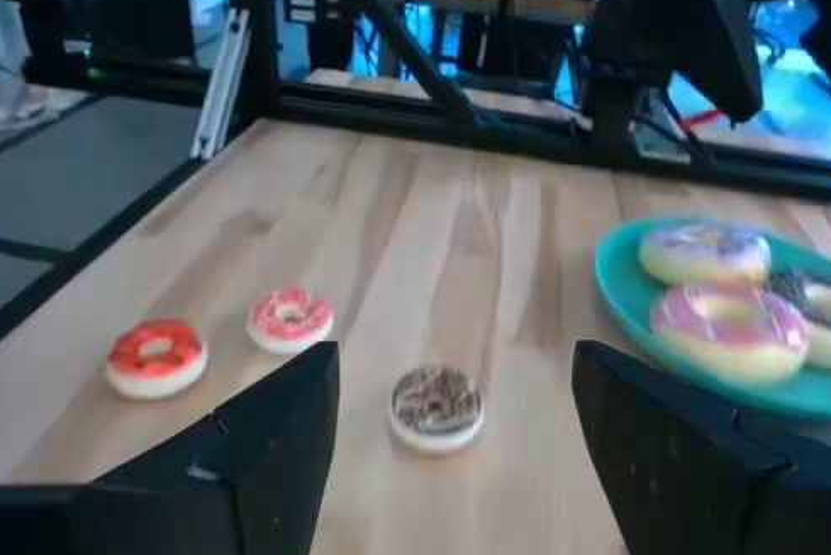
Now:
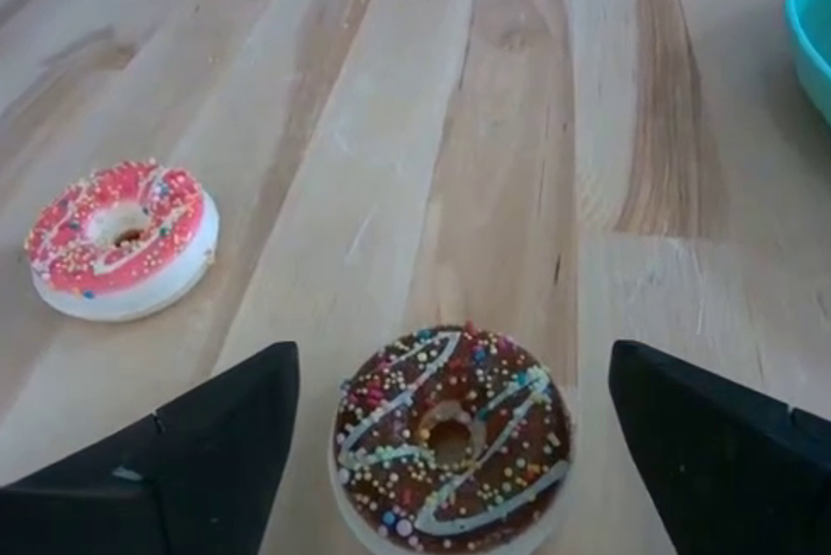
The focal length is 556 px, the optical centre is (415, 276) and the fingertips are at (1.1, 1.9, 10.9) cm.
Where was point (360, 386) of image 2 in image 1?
[402, 382]
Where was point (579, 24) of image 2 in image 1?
[507, 247]
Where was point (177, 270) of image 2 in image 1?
[316, 336]
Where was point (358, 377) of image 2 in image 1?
[401, 379]
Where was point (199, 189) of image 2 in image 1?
[327, 303]
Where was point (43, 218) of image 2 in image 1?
[258, 303]
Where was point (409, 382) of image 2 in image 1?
[422, 382]
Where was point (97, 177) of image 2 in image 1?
[280, 290]
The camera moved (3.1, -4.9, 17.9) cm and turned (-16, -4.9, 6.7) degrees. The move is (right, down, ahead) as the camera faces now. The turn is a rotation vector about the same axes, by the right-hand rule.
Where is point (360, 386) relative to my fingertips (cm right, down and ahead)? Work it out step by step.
Match in image 1: (402, 382)
Lens distortion: small
Without the rotation = (402, 382) rotated by (16, 4.9, -6.7) degrees = (453, 224)
Parallax in y = 224 − 386 = -162 px
Pixels from centre = 224 − 276 = -52 px
Depth = (focal length × move down − pixels from centre × move ahead) ÷ parallax = (556 × (-4.9) − (-52) × 17.9) ÷ (-162) = (-2724.4 − (-930.8)) ÷ (-162) = -1793.6 ÷ (-162) = 11.1 cm
Right of the camera = (x − centre x) × depth ÷ focal length = (360 − 415) × 11.1 ÷ 556 = -1.1 cm
Down from the camera = (y − centre y) × depth ÷ focal length = (386 − 276) × 11.1 ÷ 556 = 2.2 cm
From the fingertips = (right, down, depth) − fingertips = (-1.1, 2.2, 11.1) − (1.1, 1.9, 10.9) = (-2.2, 0.3, 0.2) cm
Between the fingers? maybe
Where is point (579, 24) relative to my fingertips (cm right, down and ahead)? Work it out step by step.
Match in image 1: (507, 247)
Lens distortion: small
Without the rotation = (507, 247) rotated by (16, 4.9, -6.7) degrees = (550, 68)
Parallax in y = 68 − 24 = 44 px
Pixels from centre = 68 − 276 = -208 px
Depth = (focal length × move down − pixels from centre × move ahead) ÷ parallax = (556 × (-4.9) − (-208) × 17.9) ÷ 44 = (-2724.4 − (-3723.2)) ÷ 44 = 998.8 ÷ 44 = 22.7 cm
Right of the camera = (x − centre x) × depth ÷ focal length = (579 − 415) × 22.7 ÷ 556 = 6.7 cm
Down from the camera = (y − centre y) × depth ÷ focal length = (24 − 276) × 22.7 ÷ 556 = -10.3 cm
From the fingertips = (right, down, depth) − fingertips = (6.7, -10.3, 22.7) − (1.1, 1.9, 10.9) = (5.6, -12.2, 11.8) cm
Between the fingers? no
